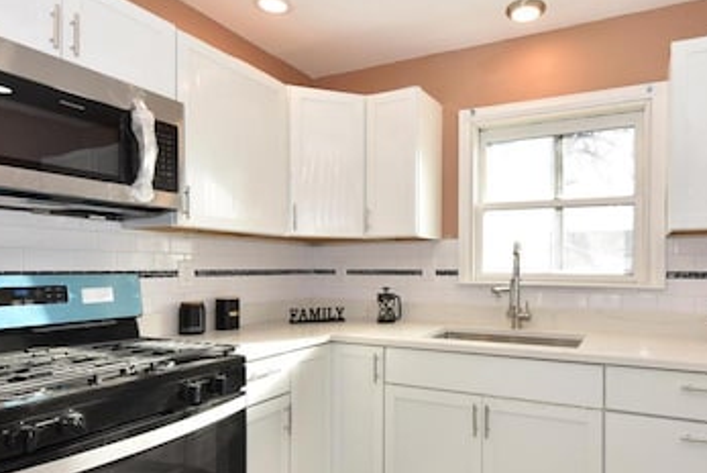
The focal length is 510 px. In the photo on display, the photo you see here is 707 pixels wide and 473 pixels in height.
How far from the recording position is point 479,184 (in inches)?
112

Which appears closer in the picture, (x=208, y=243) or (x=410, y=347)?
(x=410, y=347)

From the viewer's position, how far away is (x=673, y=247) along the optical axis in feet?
7.26

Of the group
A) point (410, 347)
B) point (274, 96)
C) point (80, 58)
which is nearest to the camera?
point (80, 58)

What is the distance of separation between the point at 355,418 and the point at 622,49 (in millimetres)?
2183

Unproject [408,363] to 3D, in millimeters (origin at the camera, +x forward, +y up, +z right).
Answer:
(2228, -565, 258)

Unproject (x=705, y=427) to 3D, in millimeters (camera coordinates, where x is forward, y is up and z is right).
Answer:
(1567, -651, 1206)

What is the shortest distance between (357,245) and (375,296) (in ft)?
1.12

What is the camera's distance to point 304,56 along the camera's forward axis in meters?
3.10

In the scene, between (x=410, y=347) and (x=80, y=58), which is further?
(x=410, y=347)

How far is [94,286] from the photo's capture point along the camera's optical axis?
212 cm

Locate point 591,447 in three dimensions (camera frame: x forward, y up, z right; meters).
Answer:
(1.77, -0.79, 0.90)

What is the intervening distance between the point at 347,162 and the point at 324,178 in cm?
15

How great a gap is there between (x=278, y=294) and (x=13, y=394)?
184 cm

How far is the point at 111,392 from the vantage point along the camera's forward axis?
1.42m

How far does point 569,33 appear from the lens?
255 centimetres

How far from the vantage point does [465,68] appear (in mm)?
2869

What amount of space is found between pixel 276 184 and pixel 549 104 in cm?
143

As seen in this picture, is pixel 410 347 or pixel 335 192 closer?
pixel 410 347

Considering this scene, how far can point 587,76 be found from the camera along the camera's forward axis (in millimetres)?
2479

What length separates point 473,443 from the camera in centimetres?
205

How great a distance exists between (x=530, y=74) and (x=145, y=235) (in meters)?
2.04

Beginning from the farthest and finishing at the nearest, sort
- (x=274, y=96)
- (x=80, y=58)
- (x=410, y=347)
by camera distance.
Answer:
(x=274, y=96)
(x=410, y=347)
(x=80, y=58)
